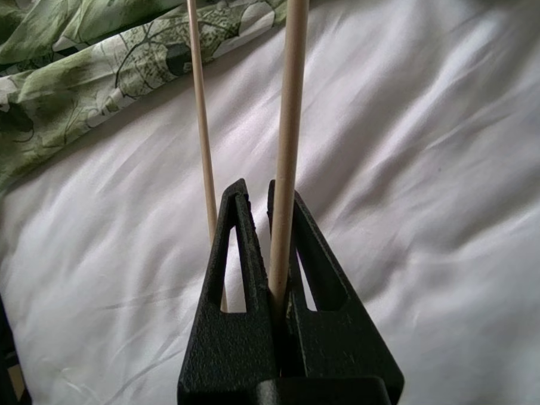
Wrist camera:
The distance from the camera to the spot at pixel (429, 37) comes out to 20cm.
The distance from the camera to the spot at pixel (93, 105) comes out to 27cm.
The distance from the camera to the spot at pixel (397, 64) comes out to 20cm.
The distance from the camera to the spot at pixel (268, 123) comes out to 23cm.
The distance from the camera to the spot at pixel (151, 266) comes out to 24cm.
